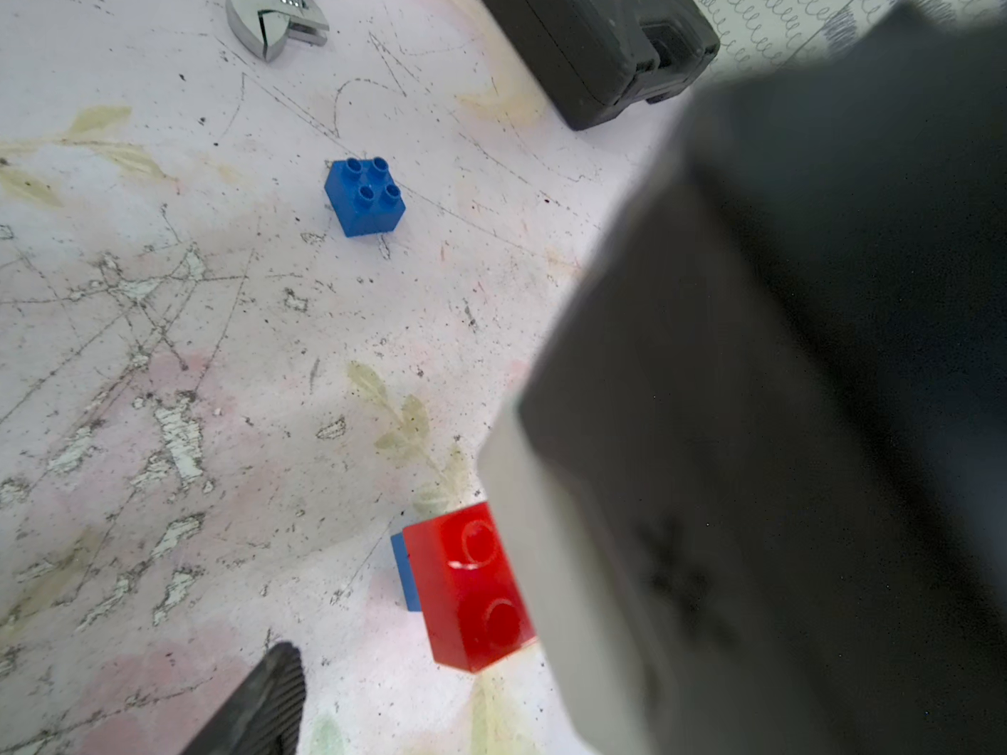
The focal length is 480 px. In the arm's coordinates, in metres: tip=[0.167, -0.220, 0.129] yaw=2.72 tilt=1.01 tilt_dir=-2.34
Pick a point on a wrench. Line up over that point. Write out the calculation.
Wrench: pixel (272, 21)
Where the gripper would land: (315, 658)
Offset right in the image ≈ -0.068 m
Offset up in the image ≈ 0.304 m
Image right, in the arm's axes = (cos(yaw), sin(yaw)) = (cos(2.72), sin(2.72)) = (-0.912, 0.409)
Image up, in the arm's axes = (-sin(yaw), cos(yaw)) = (-0.409, -0.912)
Move = offset right × image right + offset up × image up = -0.068 × (-0.912, 0.409) + 0.304 × (-0.409, -0.912) = (-0.062, -0.305) m
New position = tip + move = (0.167, -0.220) + (-0.062, -0.305) = (0.105, -0.525) m
Distance to move = √((-0.062)² + (-0.305)²) = 0.311 m
Lined up already (within 0.02 m)? 0.311 ≥ 0.02, so no
